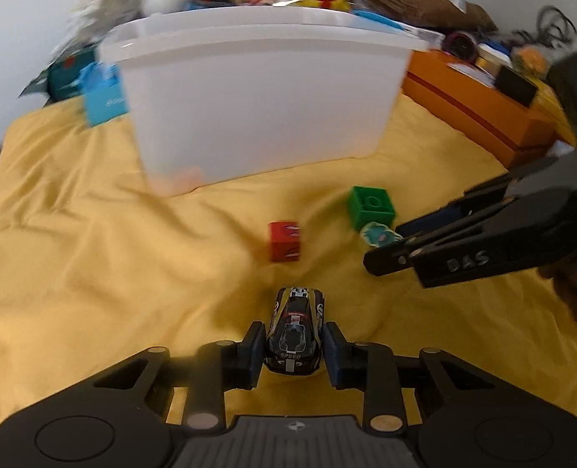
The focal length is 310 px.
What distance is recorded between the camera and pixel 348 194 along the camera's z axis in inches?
10.44

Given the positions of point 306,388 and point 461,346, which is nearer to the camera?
point 306,388

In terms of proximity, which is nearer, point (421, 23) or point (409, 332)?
point (409, 332)

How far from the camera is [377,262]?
190mm

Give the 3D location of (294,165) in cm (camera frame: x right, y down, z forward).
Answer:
(0.6, -6.6, 29.4)

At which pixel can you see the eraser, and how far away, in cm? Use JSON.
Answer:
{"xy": [379, 234], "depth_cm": 22.4}

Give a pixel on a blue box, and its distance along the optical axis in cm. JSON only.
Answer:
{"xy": [104, 97], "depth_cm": 32.7}

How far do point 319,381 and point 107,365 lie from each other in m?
0.125

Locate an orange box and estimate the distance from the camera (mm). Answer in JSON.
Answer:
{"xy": [482, 105], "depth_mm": 357}

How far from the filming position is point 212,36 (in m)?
0.165

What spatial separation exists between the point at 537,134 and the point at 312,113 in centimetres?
33.4

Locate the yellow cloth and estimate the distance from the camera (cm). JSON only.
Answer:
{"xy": [85, 255], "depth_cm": 19.7}

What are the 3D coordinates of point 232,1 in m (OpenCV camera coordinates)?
(-0.116, -0.484, 0.502)

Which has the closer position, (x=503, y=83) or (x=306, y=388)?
(x=306, y=388)

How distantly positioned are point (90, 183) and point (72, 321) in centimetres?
15.5

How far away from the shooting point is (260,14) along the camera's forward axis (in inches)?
12.06

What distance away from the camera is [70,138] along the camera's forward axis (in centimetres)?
31.1

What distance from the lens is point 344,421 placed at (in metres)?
0.058

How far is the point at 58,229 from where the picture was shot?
0.211m

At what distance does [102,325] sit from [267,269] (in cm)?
11.7

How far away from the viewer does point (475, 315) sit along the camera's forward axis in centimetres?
19.4
